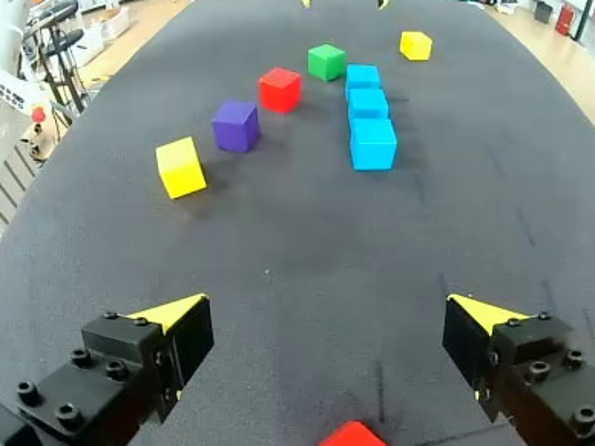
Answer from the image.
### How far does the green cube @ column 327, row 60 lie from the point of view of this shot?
0.329 m

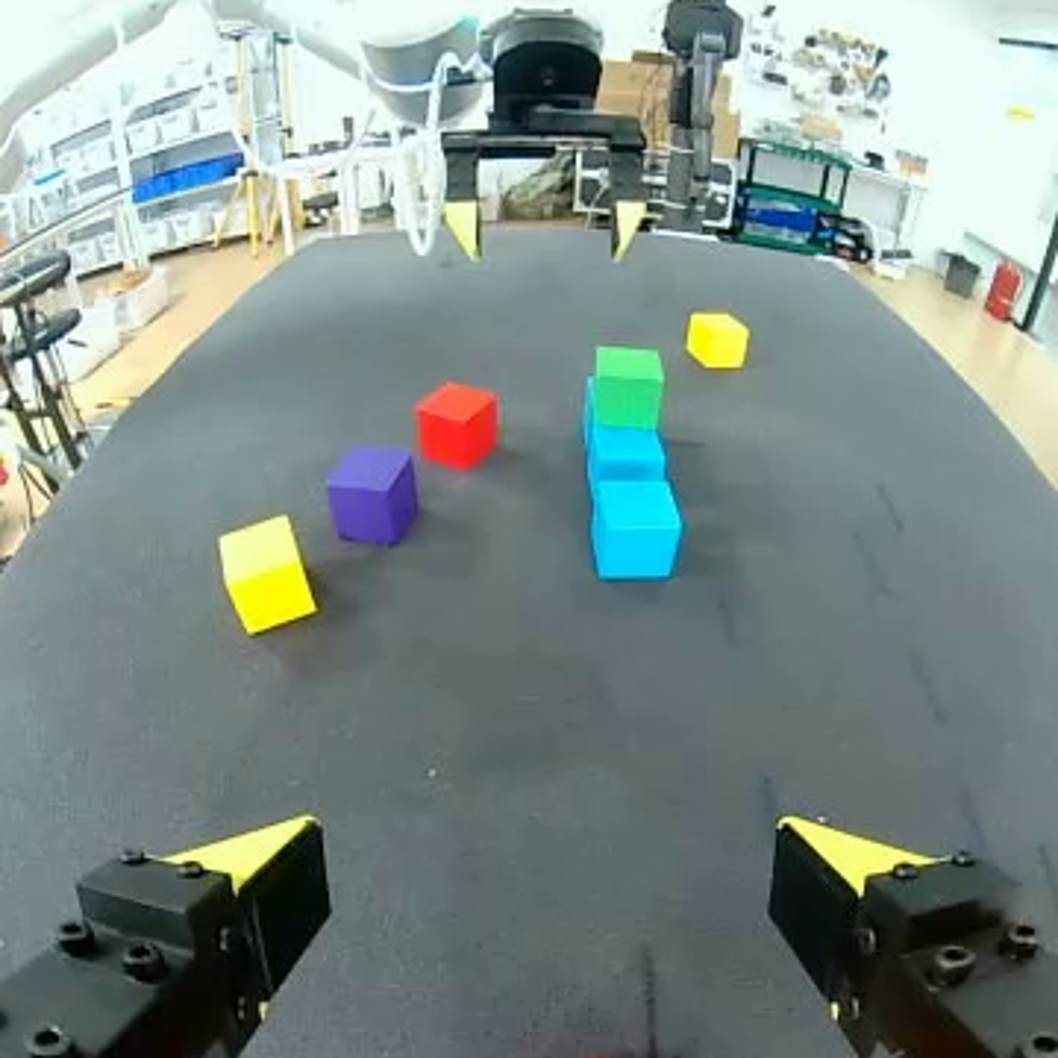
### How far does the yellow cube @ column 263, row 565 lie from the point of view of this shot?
0.210 m

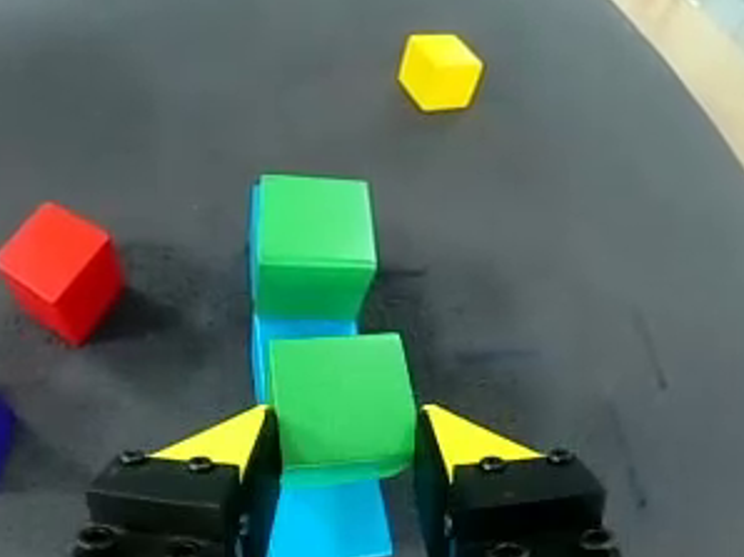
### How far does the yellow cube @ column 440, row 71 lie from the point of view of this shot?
0.257 m

